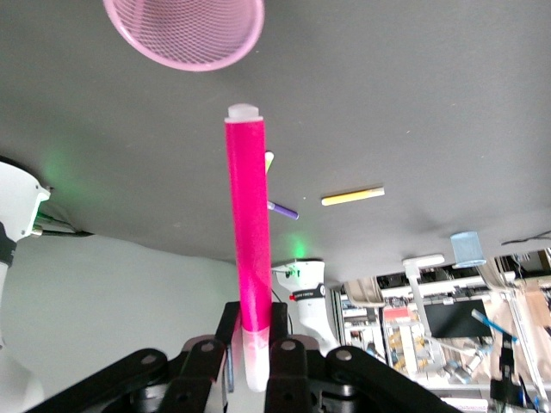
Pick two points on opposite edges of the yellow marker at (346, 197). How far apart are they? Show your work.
Actual span: about 13.4 cm
Edges: (321, 202), (384, 190)
Apparent span = sqrt((384 - 321)^2 + (202 - 190)^2) = 64 px
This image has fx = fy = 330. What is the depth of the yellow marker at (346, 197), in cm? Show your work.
Distance from the camera = focal length * actual span / apparent span = 330 * 13.4 / 64 = 69.1 cm
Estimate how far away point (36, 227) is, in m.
0.609
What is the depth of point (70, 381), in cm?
72.7
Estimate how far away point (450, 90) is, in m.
0.418
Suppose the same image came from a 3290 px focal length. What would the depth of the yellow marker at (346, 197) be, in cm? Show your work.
Distance from the camera = focal length * actual span / apparent span = 3290 * 13.4 / 64 = 688.8 cm
